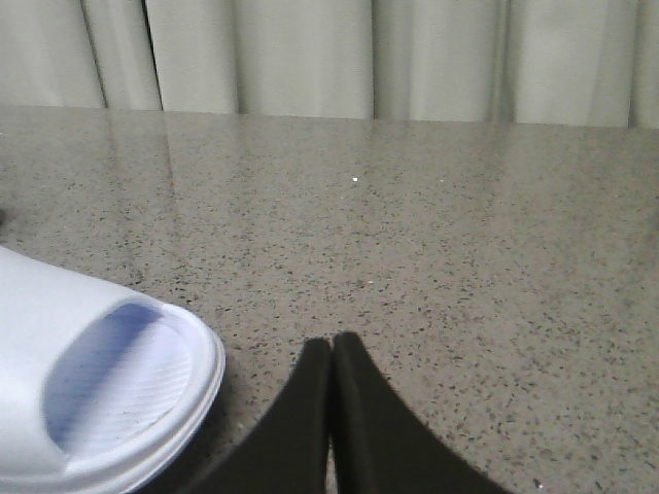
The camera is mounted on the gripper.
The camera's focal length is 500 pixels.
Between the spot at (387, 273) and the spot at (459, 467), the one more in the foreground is the spot at (459, 467).
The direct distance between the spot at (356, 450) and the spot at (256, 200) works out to 330 millimetres.
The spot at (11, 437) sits 151 millimetres from the camera.
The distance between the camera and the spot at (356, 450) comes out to 70 millimetres.
